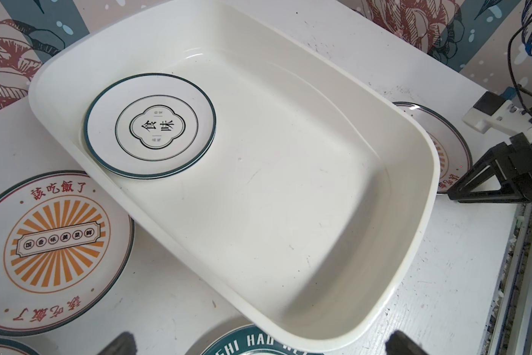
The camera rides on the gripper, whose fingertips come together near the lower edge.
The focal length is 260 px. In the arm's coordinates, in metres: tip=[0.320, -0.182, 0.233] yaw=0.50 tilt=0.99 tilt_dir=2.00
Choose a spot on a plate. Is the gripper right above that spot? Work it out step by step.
Plate: pixel (43, 250)
Spot straight below the gripper: (237, 350)
Error right in the image ≈ -0.231 m
Error up in the image ≈ 0.097 m
Image right, in the arm's axes = (cos(yaw), sin(yaw)) = (cos(0.50), sin(0.50)) = (0.878, 0.479)
Image up, in the arm's axes = (-sin(yaw), cos(yaw)) = (-0.479, 0.878)
Move = error right × image right + error up × image up = -0.231 × (0.878, 0.479) + 0.097 × (-0.479, 0.878) = (-0.249, -0.025) m
New position = tip + move = (0.320, -0.182) + (-0.249, -0.025) = (0.071, -0.207) m
Distance to move = √((-0.249)² + (-0.025)²) = 0.250 m
Lined up (within 0.02 m)? 0.250 ≥ 0.02, so no
